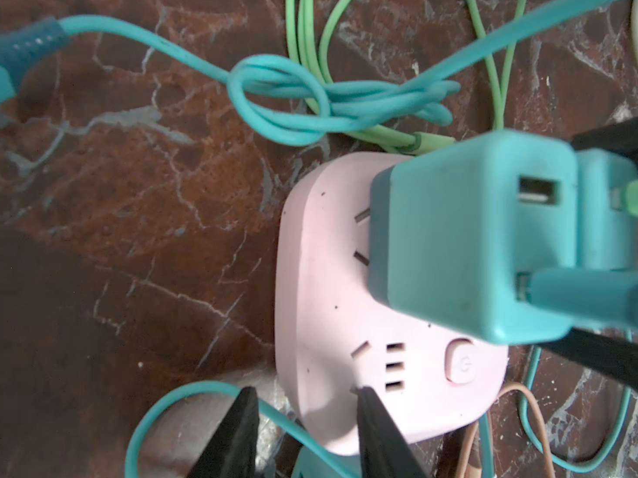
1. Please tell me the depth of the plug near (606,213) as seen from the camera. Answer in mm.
69 millimeters
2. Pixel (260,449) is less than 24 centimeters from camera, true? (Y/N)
Y
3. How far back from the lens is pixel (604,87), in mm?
209 millimeters
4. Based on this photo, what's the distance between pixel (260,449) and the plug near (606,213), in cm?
13.1 centimeters
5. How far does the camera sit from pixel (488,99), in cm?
16.4 centimeters
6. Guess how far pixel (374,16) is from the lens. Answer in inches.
5.3 inches
